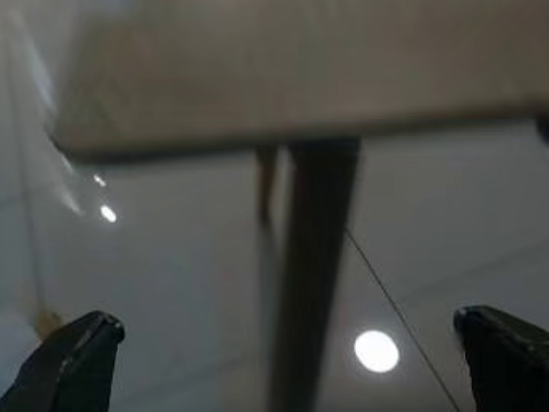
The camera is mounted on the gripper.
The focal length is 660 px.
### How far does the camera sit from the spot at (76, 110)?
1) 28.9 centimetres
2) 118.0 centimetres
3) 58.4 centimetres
1)

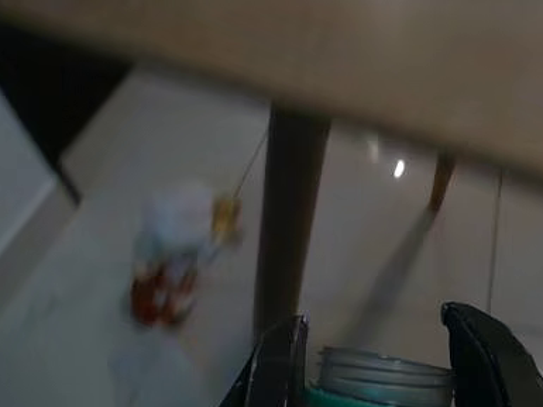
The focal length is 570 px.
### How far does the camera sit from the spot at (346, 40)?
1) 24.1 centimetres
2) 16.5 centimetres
1)

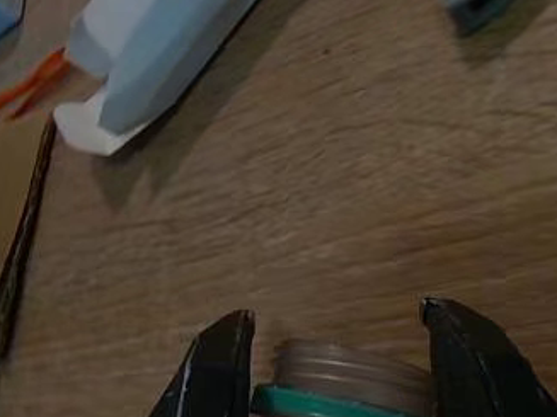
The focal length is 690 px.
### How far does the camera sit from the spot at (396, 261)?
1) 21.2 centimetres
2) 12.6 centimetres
2)

